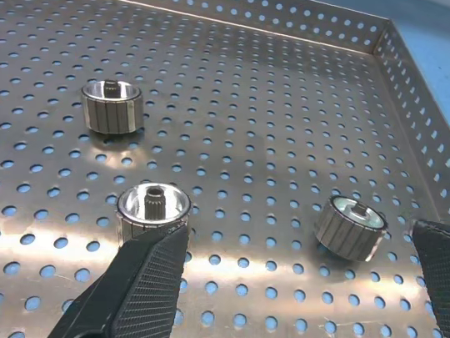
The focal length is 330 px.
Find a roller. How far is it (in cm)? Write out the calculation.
Pixel: (352, 226)
Opposite edges: (320, 213), (377, 244)
Size in the image = sqrt((377 - 320)^2 + (244 - 213)^2) = 65 px
True size: about 3.5 cm
Distance from the camera = focal length * true size / size in the image = 330 * 3.5 / 65 = 17.8 cm
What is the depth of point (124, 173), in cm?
19.9
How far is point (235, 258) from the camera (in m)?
0.18
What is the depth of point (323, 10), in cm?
35.0
